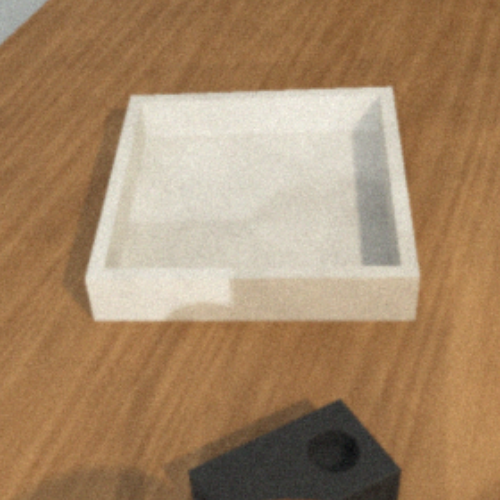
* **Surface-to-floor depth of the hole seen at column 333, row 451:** 11 mm
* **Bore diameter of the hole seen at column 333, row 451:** 21 mm
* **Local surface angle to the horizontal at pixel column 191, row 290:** 90°
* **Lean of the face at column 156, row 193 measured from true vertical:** 90°
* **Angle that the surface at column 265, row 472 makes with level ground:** 0°
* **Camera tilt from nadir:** 49°
